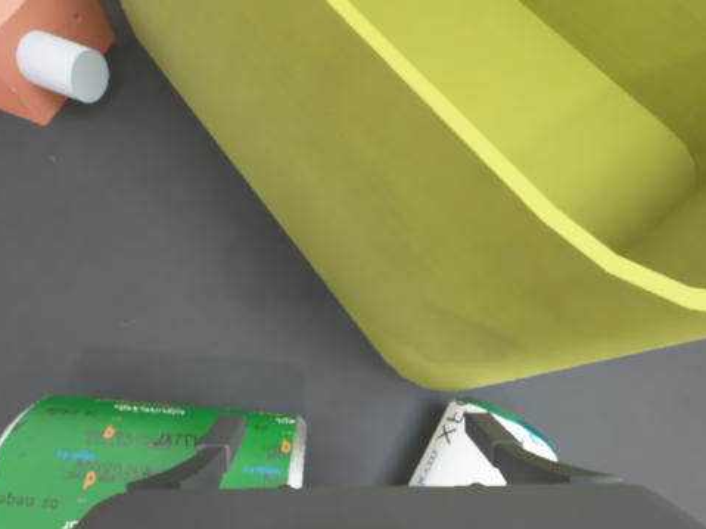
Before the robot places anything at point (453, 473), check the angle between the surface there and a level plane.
43 deg
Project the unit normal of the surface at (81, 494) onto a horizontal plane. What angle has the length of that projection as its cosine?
88 deg
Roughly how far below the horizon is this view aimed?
68 deg
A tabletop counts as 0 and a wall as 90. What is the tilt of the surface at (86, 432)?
36 deg
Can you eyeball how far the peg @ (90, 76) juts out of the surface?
0.036 metres
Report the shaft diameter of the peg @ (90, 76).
0.032 metres
